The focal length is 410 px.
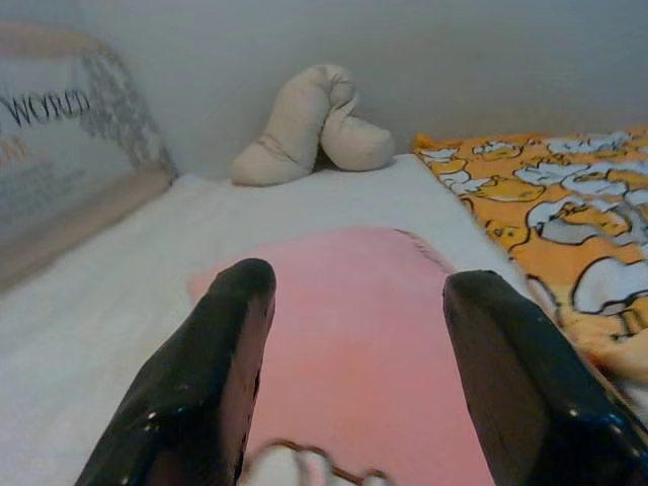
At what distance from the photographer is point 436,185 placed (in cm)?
91.3

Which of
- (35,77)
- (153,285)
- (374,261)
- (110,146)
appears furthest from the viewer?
(110,146)

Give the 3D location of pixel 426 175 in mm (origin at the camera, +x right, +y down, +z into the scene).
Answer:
(242, -164, 999)

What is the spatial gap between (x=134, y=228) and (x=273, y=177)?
37.1cm

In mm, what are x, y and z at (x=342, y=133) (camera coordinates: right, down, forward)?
(42, -293, 1099)

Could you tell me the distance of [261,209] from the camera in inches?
35.95

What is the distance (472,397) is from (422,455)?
112 millimetres

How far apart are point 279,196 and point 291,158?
0.597 feet

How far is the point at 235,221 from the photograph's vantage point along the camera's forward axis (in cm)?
85.7

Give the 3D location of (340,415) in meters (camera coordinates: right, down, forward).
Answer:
(0.007, 0.082, 0.197)

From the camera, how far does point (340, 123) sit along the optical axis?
3.627 ft

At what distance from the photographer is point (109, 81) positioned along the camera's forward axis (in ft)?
3.621

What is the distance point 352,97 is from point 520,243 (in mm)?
702

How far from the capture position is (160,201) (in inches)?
42.22

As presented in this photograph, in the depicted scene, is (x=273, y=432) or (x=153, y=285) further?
(x=153, y=285)

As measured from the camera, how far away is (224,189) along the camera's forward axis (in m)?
1.114

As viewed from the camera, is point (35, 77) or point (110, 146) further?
point (110, 146)

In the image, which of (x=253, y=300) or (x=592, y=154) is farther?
(x=592, y=154)

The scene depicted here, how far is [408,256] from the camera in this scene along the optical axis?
328 mm

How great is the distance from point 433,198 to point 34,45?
90.6 centimetres

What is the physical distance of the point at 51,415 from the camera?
1.286ft

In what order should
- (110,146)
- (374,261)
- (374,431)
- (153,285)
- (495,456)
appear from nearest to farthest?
(495,456)
(374,431)
(374,261)
(153,285)
(110,146)

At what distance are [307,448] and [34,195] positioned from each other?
0.851 metres
